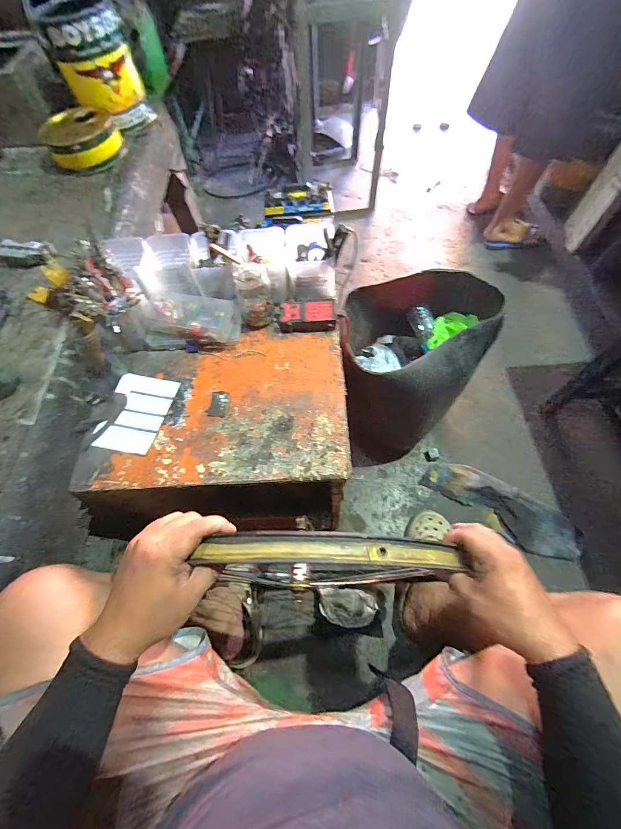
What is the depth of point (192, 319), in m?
0.620
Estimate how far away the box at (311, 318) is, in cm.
65.0
